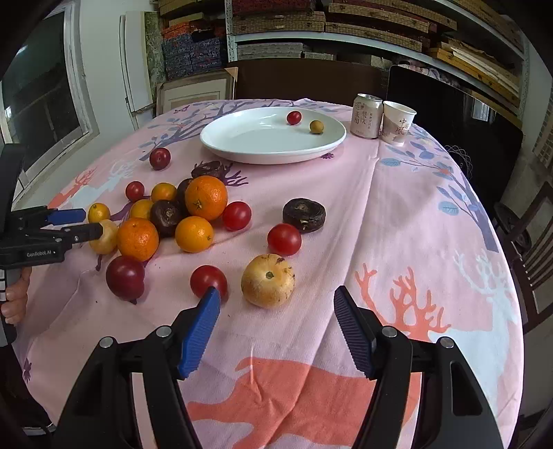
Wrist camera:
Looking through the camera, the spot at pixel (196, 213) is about 19.5 cm away.
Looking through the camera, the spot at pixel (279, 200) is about 24.6 cm away.
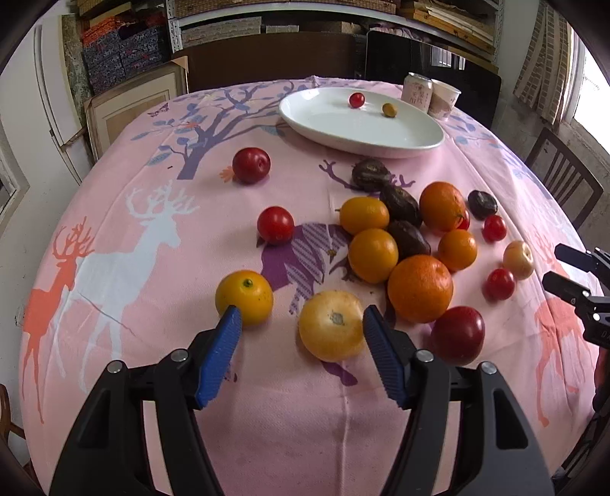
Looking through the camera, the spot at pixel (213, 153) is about 27.4 cm away.
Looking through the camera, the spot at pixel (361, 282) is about 17.0 cm away.
